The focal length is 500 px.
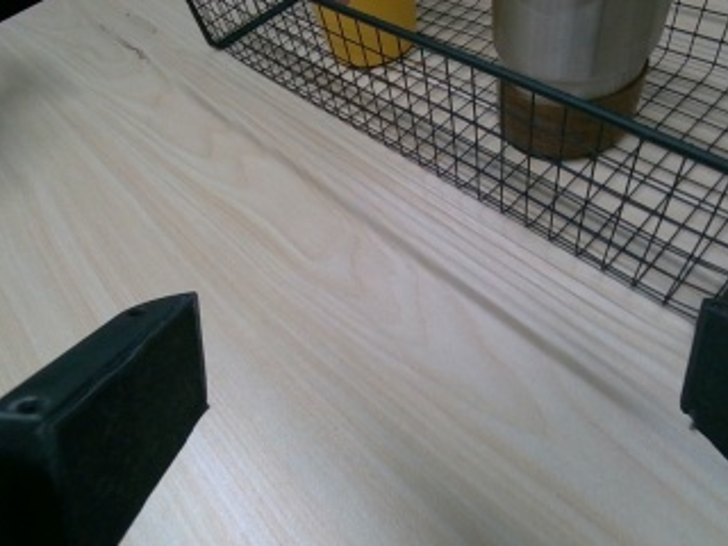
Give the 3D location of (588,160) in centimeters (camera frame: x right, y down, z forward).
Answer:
(11.0, -5.5, 23.6)

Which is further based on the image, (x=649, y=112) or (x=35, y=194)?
(x=35, y=194)

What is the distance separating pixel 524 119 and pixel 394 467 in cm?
16.5

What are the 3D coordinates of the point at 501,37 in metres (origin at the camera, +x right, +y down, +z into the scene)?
(0.059, -0.100, 0.207)

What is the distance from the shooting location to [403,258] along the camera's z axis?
0.746 ft

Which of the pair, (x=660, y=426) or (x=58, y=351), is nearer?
(x=660, y=426)

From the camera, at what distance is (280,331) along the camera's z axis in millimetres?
220

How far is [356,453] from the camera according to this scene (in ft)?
0.598

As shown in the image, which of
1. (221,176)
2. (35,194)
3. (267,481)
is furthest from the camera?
(35,194)

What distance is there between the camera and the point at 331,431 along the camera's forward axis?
0.189 metres

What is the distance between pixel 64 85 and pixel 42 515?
0.423 m

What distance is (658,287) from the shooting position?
191mm

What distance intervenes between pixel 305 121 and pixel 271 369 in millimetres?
160

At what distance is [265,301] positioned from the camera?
23.1 cm

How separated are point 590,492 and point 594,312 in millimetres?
68

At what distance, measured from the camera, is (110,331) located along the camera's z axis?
7.6cm

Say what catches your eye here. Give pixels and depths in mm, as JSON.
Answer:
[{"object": "steel cup", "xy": [576, 58], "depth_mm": 191}, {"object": "basket wall", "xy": [594, 112], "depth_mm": 145}]

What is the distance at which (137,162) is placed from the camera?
1.031ft
